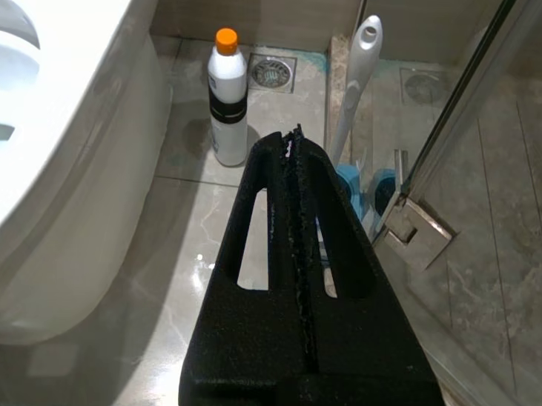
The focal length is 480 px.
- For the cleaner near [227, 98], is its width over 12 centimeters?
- No
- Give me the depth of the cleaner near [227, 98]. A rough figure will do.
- 75 centimeters
